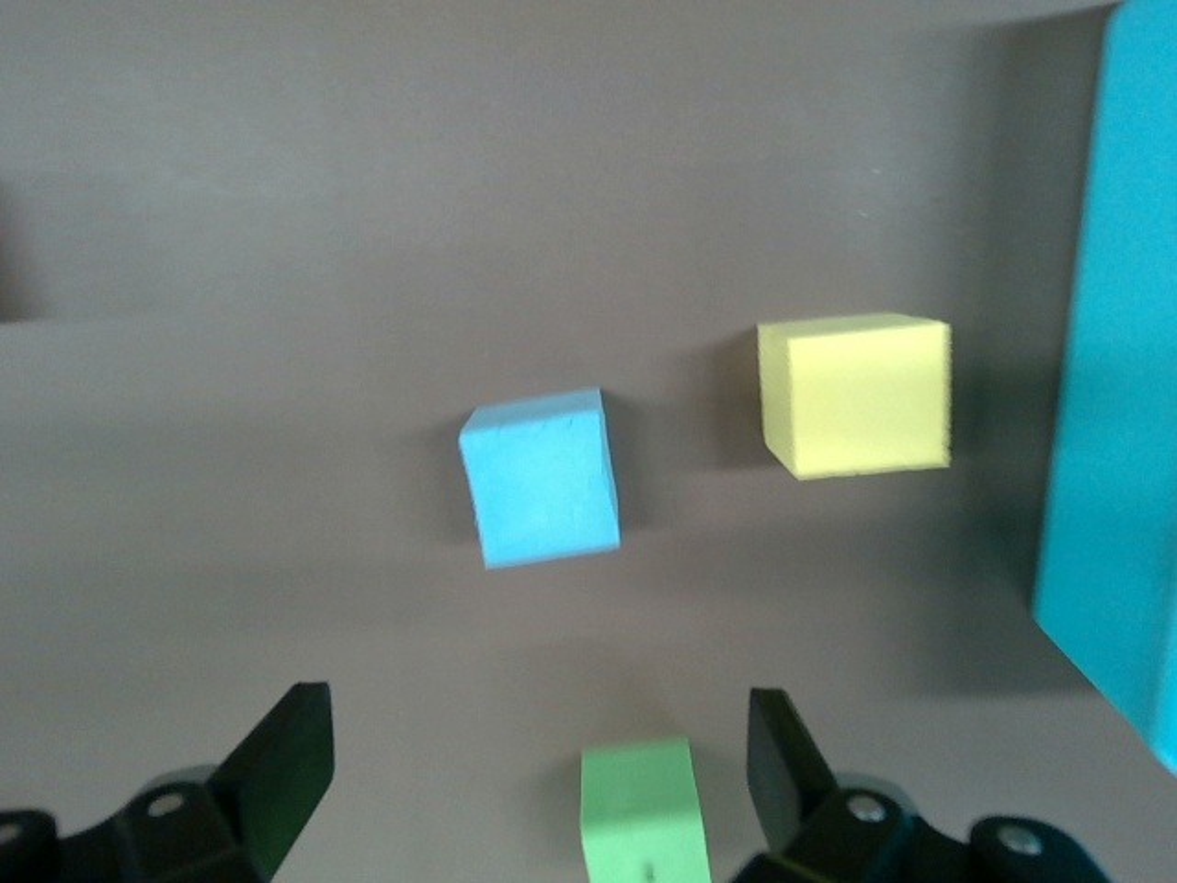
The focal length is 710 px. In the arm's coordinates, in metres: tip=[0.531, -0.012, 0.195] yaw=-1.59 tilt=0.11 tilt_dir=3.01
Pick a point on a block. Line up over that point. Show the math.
Block: at (537, 460)
Going straight down, the gripper lands at: (568, 507)
Error right in the image: about -0.013 m
Error up in the image: about 0.021 m
Image right, in the arm's axes = (cos(yaw), sin(yaw)) = (cos(-1.59), sin(-1.59)) = (-0.019, -1.000)
Image up, in the arm's axes = (-sin(yaw), cos(yaw)) = (1.000, -0.019)
Move = error right * image right + error up * image up = -0.013 * (-0.019, -1.000) + 0.021 * (1.000, -0.019) = (0.021, 0.013) m
Goal = tip + move = (0.531, -0.012) + (0.021, 0.013) = (0.552, 0.001) m
Distance to move = sqrt(0.021^2 + 0.013^2) = 0.025 m
Lined up before moving (within 0.02 m)? 0.025 >= 0.02, so no
